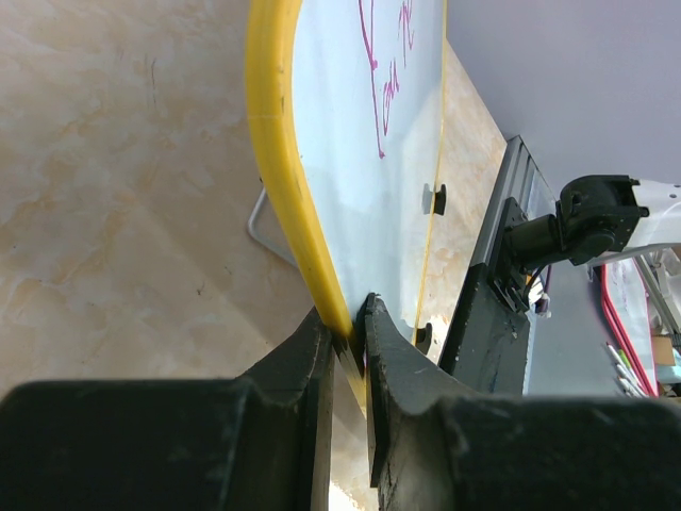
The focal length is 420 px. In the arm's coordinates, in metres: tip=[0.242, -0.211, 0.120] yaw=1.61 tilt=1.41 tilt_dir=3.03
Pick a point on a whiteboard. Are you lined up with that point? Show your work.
Whiteboard: at (367, 55)
Going straight down, the gripper lands at: (212, 360)
Gap right in the image ≈ -0.039 m (measured in the arm's xy plane; from this camera angle, the point appears right of the landing spot)
Gap up in the image ≈ 0.053 m
Image right, in the arm's axes = (cos(yaw), sin(yaw)) = (cos(1.61), sin(1.61)) = (-0.039, 0.999)
Image up, in the arm's axes = (-sin(yaw), cos(yaw)) = (-0.999, -0.039)
Move = gap right × image right + gap up × image up = -0.039 × (-0.039, 0.999) + 0.053 × (-0.999, -0.039) = (-0.051, -0.041) m
Goal = tip + move = (0.242, -0.211) + (-0.051, -0.041) = (0.191, -0.252) m
Length of the move = √((-0.051)² + (-0.041)²) = 0.065 m
Lined up (within 0.02 m)? 0.065 ≥ 0.02, so no
